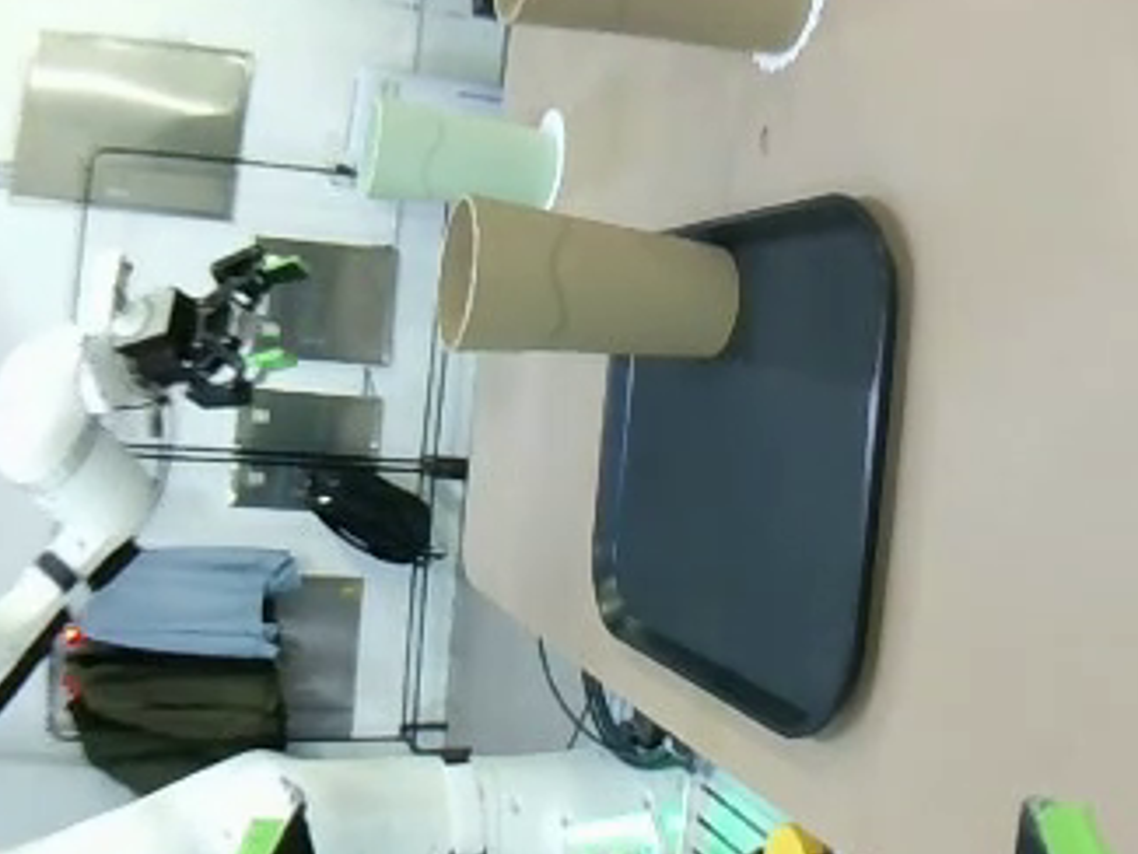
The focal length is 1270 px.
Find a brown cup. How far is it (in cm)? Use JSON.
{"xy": [530, 278], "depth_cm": 64.8}
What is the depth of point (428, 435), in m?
4.493
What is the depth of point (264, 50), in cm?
419.6
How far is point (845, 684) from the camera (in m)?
0.571
